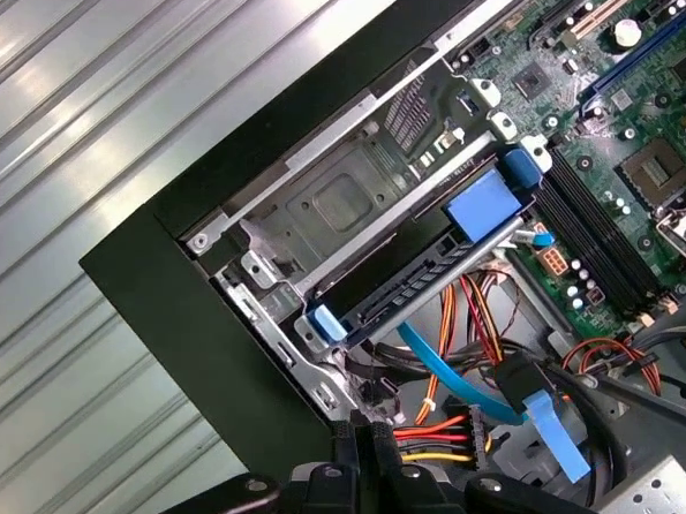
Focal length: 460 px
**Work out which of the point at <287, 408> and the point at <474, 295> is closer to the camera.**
point at <287, 408>

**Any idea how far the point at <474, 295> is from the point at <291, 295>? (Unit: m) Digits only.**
0.167

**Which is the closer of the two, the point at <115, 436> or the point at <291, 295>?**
point at <291, 295>

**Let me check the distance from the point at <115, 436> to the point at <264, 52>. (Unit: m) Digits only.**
0.323

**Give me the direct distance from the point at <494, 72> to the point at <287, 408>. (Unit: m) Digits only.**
0.286

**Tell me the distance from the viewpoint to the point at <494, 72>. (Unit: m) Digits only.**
0.339

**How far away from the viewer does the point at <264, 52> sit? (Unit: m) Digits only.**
0.353

